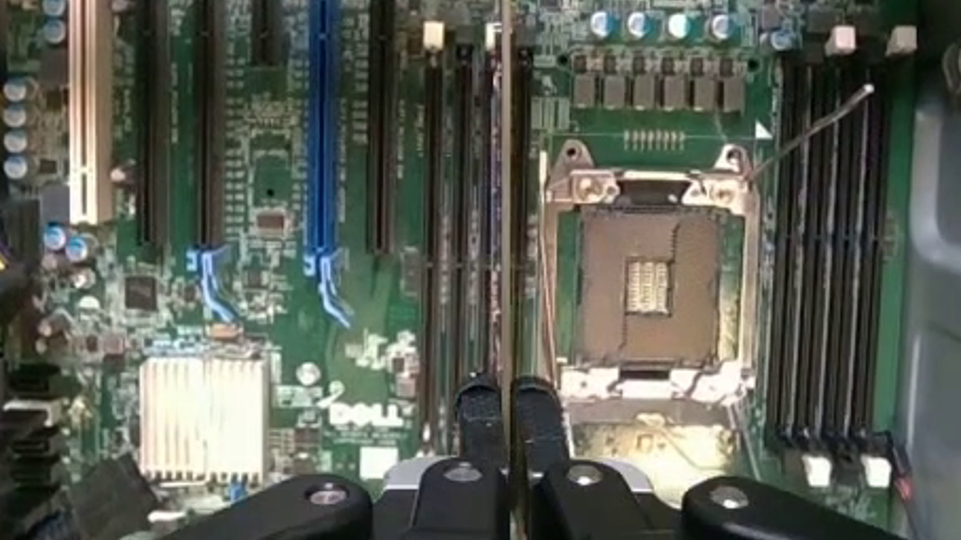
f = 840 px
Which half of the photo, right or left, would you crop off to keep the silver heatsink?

right

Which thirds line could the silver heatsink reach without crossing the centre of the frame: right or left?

left

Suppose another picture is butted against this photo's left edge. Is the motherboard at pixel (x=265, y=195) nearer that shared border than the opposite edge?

yes

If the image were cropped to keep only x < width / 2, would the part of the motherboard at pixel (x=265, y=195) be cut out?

no

